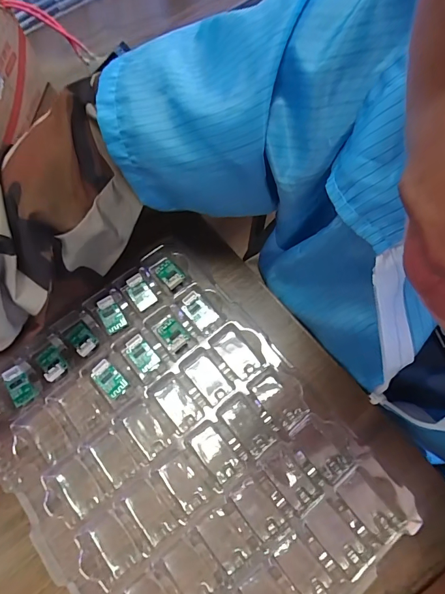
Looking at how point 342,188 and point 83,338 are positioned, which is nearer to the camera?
point 342,188

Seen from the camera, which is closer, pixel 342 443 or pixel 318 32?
pixel 318 32

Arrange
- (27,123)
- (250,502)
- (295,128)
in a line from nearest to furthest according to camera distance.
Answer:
(295,128) → (250,502) → (27,123)

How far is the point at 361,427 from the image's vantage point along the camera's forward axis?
0.946 feet

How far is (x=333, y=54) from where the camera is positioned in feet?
0.604

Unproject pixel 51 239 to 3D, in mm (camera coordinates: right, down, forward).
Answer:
(-110, -37, 249)

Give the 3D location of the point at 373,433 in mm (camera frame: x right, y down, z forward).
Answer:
(112, 101, 287)

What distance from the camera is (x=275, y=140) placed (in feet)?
0.715

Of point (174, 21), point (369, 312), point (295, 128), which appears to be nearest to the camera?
point (295, 128)

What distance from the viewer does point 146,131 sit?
23.7 cm

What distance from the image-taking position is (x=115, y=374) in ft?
0.996

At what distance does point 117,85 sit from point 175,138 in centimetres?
5.5

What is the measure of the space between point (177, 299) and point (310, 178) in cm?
14.6

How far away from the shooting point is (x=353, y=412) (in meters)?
0.292

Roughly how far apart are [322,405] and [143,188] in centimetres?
20.8

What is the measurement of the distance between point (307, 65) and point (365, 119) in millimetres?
42

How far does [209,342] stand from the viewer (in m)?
0.298

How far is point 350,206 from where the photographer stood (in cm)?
18.9

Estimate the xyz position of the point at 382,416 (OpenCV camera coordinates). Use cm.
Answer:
(11.9, 8.9, 28.8)

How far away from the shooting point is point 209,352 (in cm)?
29.8

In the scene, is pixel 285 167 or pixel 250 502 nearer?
pixel 285 167

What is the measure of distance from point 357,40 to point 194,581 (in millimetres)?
327

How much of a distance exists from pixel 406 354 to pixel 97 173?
0.226m
